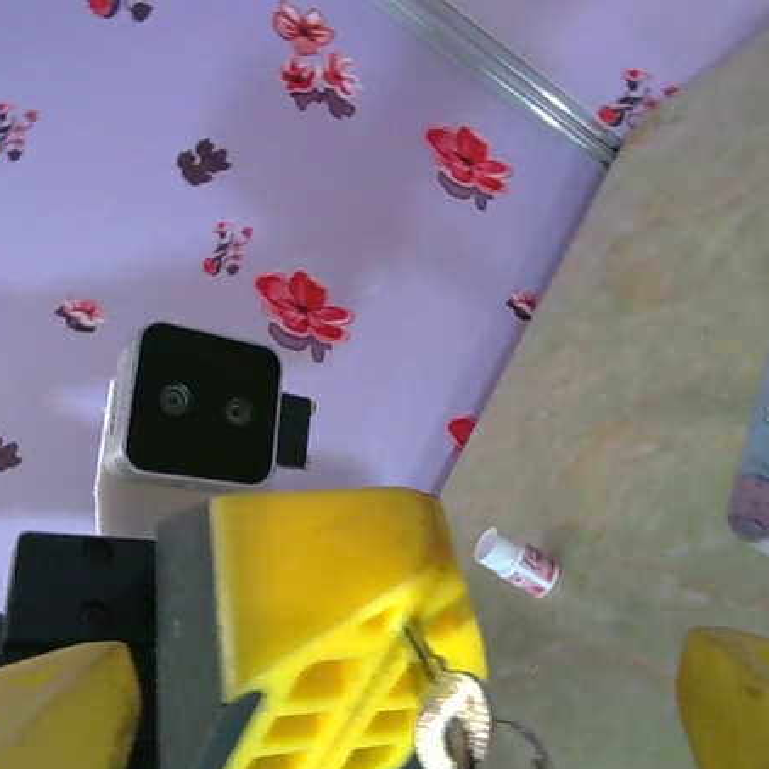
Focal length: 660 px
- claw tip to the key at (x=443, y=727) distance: 0.4 in.
